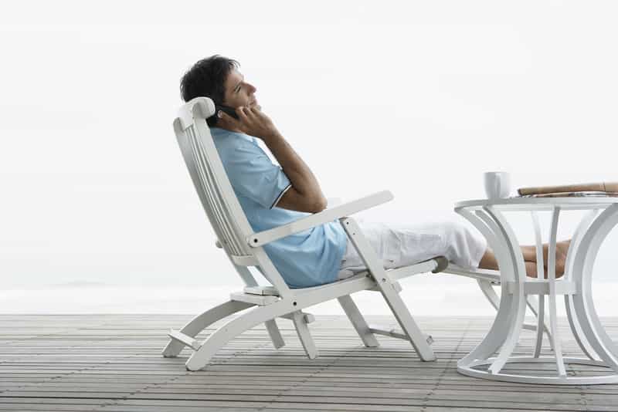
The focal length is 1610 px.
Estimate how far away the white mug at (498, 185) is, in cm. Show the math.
Edges: (496, 171), (496, 199)
Physical size ~ 8.6 cm
Apparent size = 199 - 171 = 28 px
Depth = focal length * physical size / apparent size = 1610 * 8.6 / 28 = 494.5 cm
